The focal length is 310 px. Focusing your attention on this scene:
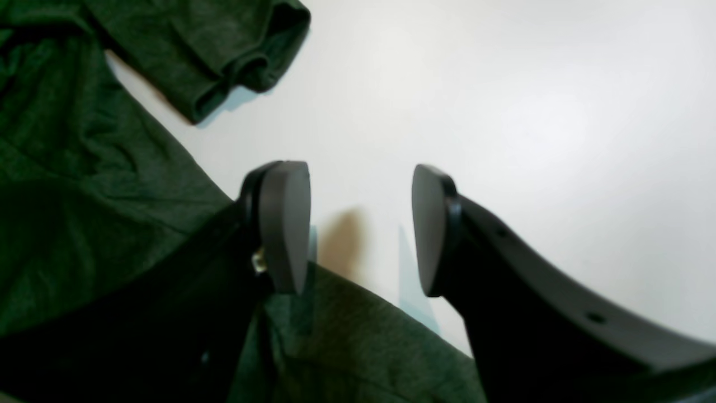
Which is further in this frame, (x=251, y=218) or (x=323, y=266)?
(x=323, y=266)

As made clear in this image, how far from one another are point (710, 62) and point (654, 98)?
0.038 m

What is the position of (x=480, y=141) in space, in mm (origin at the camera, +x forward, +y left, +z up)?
(152, -61, 30)

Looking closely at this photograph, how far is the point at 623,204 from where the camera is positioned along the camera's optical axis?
0.487 feet

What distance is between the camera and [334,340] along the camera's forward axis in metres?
0.147

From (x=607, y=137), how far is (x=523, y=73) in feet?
0.171

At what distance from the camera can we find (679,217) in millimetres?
148

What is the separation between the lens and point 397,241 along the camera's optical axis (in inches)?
5.93

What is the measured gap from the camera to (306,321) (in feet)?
0.493

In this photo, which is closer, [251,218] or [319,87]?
[251,218]

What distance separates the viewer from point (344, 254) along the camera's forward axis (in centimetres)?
15.1

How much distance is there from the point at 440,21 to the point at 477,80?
0.118 feet

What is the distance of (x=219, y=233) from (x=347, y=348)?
3.83 inches

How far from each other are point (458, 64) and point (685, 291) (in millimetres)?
156

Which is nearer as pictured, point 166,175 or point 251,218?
point 251,218

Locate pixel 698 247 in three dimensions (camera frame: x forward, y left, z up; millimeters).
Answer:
(147, -167, -22)

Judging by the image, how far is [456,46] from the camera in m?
0.155

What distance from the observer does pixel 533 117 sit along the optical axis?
153mm

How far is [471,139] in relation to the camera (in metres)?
0.152

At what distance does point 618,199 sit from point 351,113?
0.452 feet

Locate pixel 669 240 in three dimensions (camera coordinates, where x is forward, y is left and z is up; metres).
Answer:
(0.147, -0.152, -0.019)
